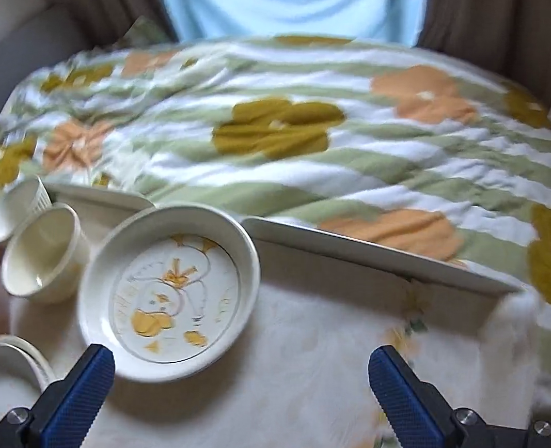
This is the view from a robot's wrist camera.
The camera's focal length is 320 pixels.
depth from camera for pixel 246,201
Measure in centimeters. Estimated at 56.7 cm.
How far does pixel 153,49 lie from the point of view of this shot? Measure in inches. 44.0 in.
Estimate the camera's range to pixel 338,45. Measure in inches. Close to 34.8 in.
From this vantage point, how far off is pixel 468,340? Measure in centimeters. Close to 22.7 cm.
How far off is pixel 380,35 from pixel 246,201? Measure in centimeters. 107.5 cm or so.
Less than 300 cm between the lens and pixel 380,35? yep
